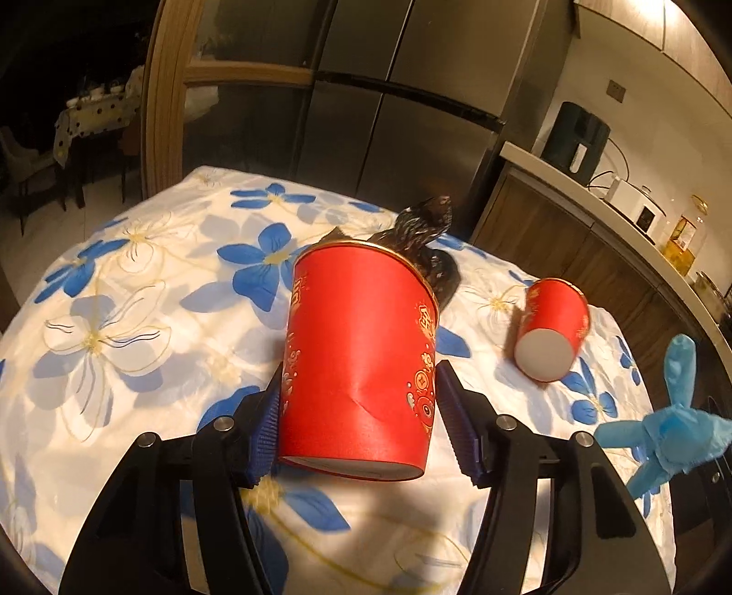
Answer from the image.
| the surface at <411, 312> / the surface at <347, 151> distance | 92 cm |
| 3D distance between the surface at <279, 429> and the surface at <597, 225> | 87 cm |
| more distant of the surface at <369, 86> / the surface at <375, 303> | the surface at <369, 86> |
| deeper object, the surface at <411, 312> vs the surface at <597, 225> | the surface at <597, 225> |
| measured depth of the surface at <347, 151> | 87 cm |
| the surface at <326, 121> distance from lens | 88 cm |
